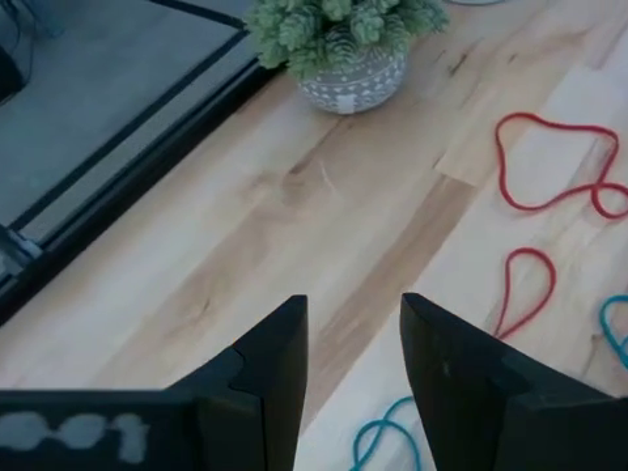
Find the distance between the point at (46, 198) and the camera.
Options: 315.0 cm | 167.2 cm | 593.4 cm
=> 167.2 cm
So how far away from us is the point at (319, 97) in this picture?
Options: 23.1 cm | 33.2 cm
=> 33.2 cm
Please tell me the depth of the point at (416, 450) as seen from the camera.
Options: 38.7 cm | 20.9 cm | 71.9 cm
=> 20.9 cm
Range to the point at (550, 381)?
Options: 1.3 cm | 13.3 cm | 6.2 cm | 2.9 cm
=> 6.2 cm
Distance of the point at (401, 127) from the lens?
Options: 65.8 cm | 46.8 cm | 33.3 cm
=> 33.3 cm
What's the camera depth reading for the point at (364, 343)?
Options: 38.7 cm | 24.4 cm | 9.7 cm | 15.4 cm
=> 24.4 cm
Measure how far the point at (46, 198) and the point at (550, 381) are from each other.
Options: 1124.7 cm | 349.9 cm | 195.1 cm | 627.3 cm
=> 195.1 cm
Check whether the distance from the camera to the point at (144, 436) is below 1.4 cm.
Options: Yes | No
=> No
